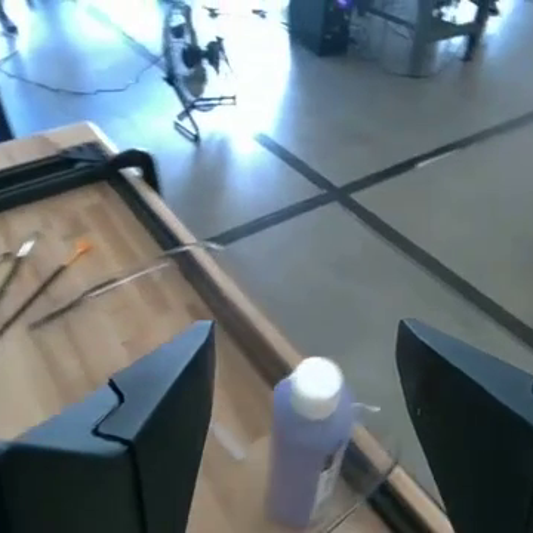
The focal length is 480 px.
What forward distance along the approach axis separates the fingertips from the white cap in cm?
Approx. 13.3 centimeters
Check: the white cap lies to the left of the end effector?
No
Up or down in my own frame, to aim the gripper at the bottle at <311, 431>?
Down
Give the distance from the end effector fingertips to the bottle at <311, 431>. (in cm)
Approx. 17.8 centimeters
